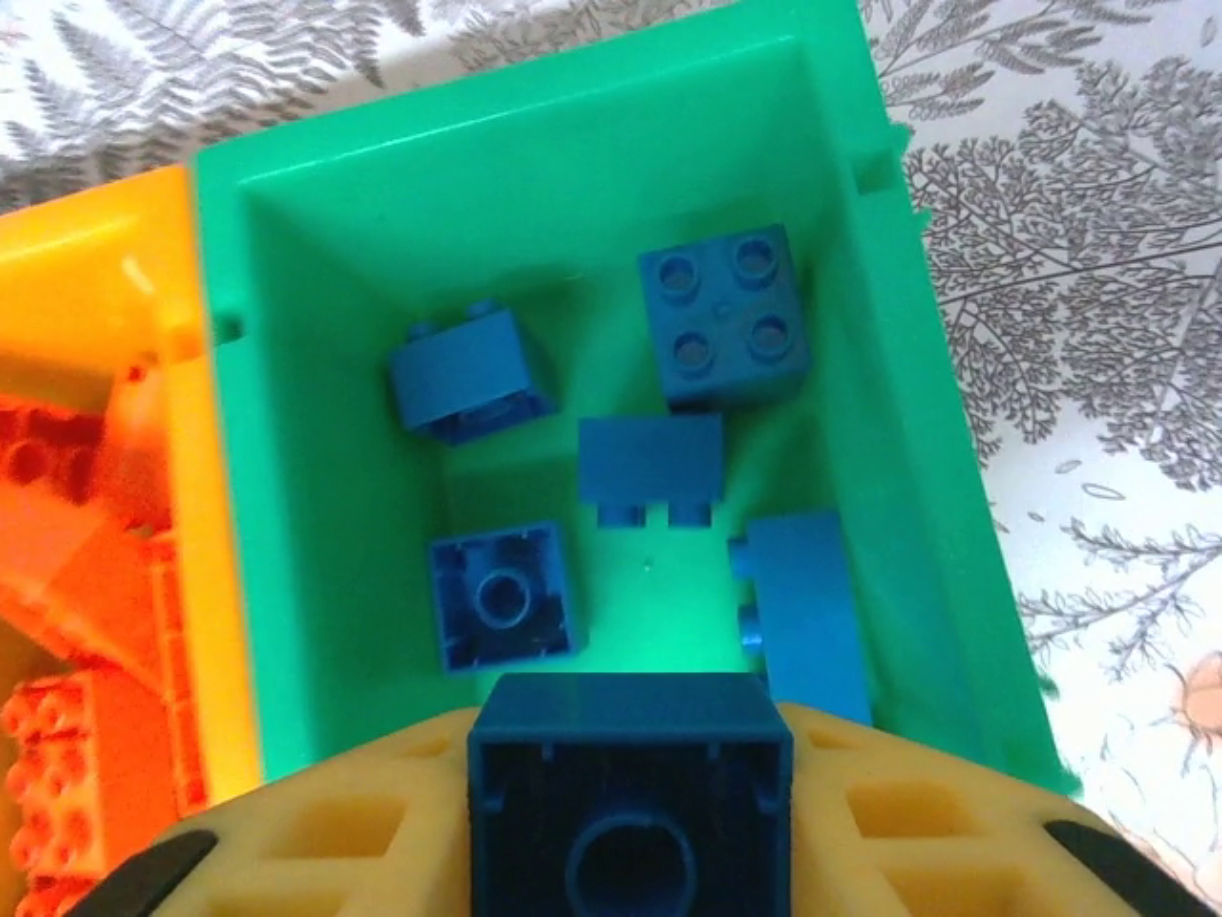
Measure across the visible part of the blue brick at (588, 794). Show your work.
Physical size ≈ 3.0 cm
Opposite edges: (468, 794), (791, 794)
Size in pixels = 791 - 468 = 323 px
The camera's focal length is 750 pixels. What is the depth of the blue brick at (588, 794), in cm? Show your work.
Depth = focal length * physical size / size in pixels = 750 * 3.0 / 323 = 7.0 cm
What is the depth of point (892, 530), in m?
0.13
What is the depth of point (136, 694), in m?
0.19
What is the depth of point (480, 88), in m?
0.13
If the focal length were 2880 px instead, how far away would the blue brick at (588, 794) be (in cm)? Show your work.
Depth = focal length * physical size / size in pixels = 2880 * 3.0 / 323 = 26.7 cm
